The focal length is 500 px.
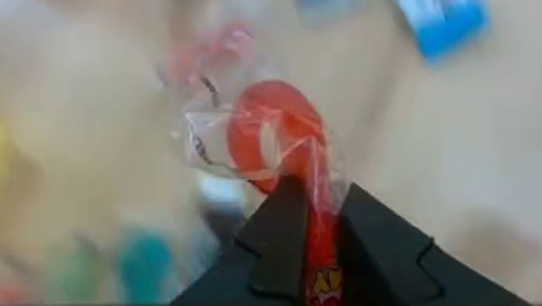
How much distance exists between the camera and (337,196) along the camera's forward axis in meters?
0.10

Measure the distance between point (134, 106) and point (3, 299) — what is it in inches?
4.64

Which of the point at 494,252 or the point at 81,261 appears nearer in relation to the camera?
the point at 494,252

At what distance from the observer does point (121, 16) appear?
0.27 m

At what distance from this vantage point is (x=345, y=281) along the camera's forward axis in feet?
0.28

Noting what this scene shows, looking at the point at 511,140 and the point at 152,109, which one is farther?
the point at 152,109

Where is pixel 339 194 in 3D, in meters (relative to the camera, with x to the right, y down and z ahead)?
(0.013, 0.008, 0.096)

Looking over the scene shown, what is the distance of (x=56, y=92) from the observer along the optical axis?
27.2 cm

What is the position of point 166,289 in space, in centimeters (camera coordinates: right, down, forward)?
(-5.0, 6.5, 24.7)

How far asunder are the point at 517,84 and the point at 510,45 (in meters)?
0.02

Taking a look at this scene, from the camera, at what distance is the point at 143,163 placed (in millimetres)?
258

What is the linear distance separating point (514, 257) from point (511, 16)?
0.365 feet

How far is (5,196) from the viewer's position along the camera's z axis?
269 mm

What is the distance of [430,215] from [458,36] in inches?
3.29

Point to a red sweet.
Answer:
(272, 135)

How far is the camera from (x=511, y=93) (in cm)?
23.0

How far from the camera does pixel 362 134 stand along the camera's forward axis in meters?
0.24

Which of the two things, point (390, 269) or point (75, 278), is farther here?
point (75, 278)
